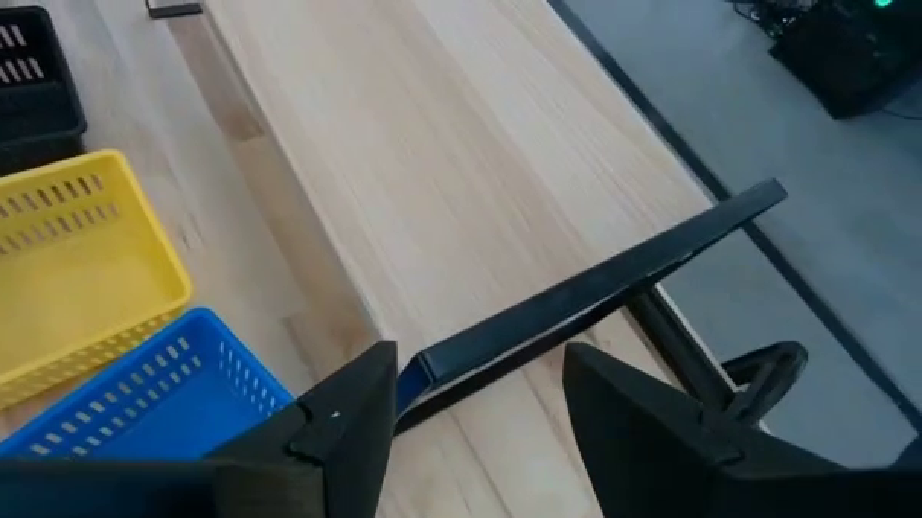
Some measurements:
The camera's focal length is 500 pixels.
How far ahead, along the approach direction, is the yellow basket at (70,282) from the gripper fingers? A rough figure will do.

19 centimetres from the fingertips.

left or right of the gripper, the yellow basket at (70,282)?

I'm going with left.

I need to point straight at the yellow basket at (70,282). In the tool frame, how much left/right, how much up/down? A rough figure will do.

Move the gripper 24 centimetres left and 6 centimetres down.

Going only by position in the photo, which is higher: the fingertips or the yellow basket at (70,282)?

The yellow basket at (70,282) is higher in the photo.

